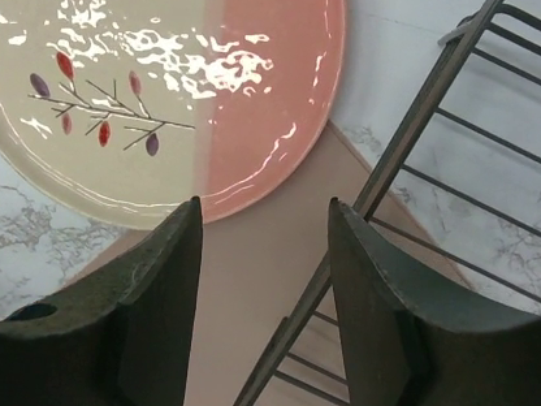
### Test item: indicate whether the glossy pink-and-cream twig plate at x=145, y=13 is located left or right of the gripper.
left

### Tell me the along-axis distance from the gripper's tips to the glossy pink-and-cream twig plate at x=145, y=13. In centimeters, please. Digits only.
13.4

